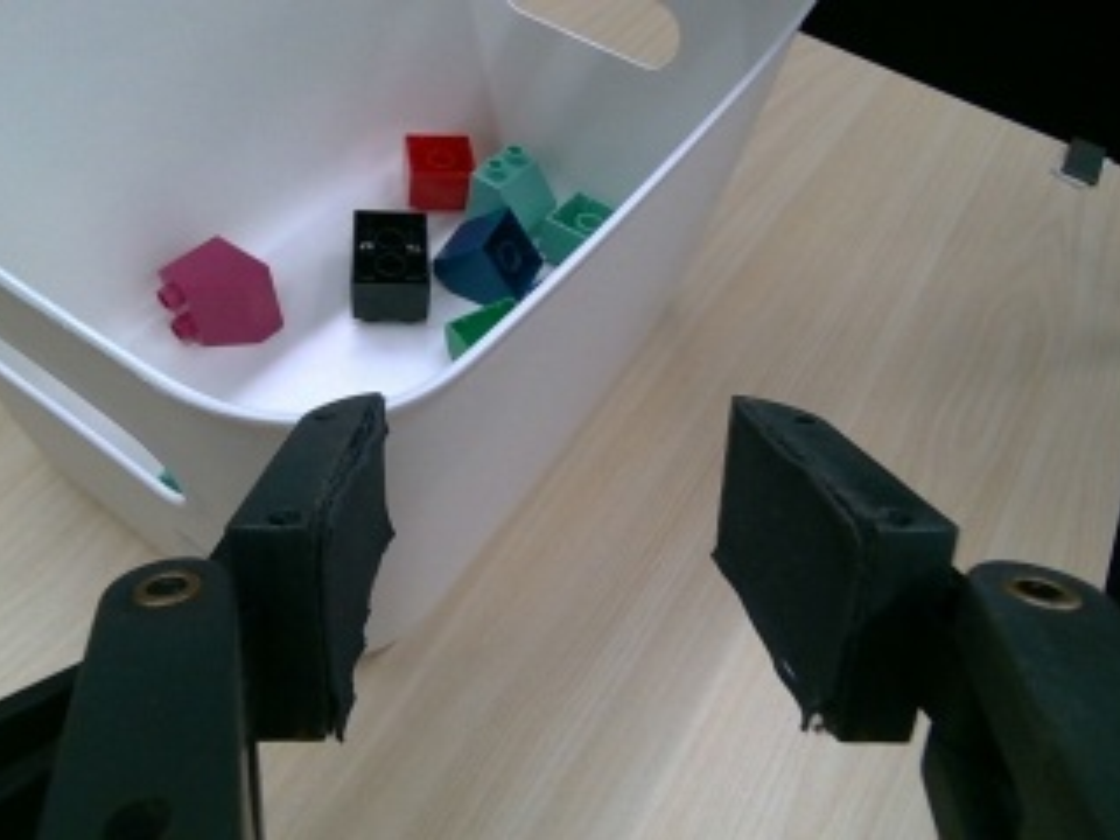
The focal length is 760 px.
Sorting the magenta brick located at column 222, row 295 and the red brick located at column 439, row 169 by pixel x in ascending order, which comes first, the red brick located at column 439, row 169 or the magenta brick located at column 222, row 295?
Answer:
the magenta brick
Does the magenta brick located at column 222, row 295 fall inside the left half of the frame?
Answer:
yes
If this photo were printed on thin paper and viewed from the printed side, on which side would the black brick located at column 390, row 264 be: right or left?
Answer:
left
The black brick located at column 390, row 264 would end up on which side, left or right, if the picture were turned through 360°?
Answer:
left
